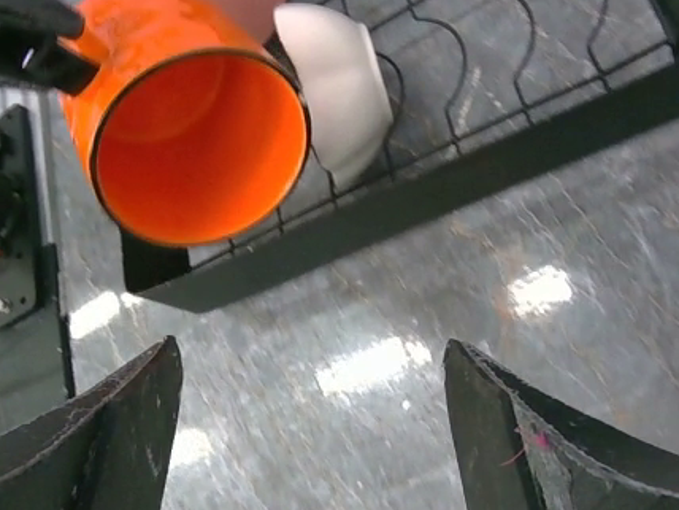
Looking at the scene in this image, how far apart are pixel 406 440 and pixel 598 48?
0.710 ft

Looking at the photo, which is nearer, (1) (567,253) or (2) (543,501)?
(2) (543,501)

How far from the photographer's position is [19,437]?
3.48 inches

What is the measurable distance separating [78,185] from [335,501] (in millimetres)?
322

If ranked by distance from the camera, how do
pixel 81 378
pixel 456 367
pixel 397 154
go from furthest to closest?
pixel 81 378 → pixel 397 154 → pixel 456 367

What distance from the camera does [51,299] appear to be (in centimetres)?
45.9

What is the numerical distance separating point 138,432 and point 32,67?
0.139 metres

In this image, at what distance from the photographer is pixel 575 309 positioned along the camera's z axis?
11.28 inches

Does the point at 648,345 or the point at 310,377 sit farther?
the point at 310,377

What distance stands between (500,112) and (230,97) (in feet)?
0.464

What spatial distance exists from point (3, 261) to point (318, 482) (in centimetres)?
32.5

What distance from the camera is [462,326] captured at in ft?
1.016

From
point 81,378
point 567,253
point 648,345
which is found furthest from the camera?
point 81,378

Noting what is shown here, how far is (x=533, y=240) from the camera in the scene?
304 mm

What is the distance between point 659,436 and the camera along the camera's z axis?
258mm

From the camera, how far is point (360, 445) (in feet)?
1.046

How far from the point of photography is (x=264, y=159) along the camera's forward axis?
0.277m

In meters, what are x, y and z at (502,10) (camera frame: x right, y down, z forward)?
(0.088, -0.133, 0.343)

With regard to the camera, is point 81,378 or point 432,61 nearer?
point 432,61

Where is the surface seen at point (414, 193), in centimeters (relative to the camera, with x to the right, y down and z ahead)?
(3.3, -2.7, 27.2)

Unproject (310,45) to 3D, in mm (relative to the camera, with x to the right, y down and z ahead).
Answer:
(-14, -96, 287)

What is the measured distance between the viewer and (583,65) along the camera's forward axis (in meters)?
0.314

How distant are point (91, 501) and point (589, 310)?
0.247m
